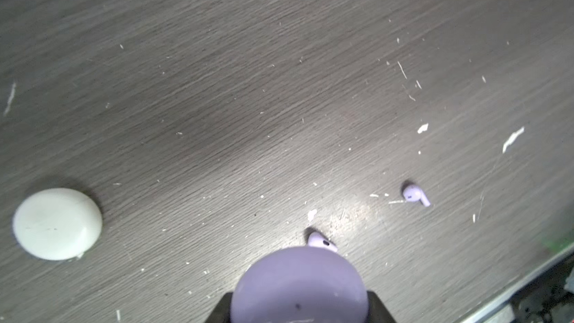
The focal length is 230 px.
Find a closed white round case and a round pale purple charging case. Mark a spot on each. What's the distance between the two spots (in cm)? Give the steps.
Closed white round case: at (58, 223), depth ≈ 16.3 cm
Round pale purple charging case: at (298, 307), depth ≈ 6.9 cm
Offset in the image plane ≈ 17.0 cm
Depth offset = 16.3 − 6.9 = 9.4 cm
Distance = √(offset in the image plane² + depth offset²) = √(17.0² + 9.4²) = 19.4 cm
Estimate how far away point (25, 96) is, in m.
0.166
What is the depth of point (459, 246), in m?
0.254
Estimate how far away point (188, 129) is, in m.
0.189
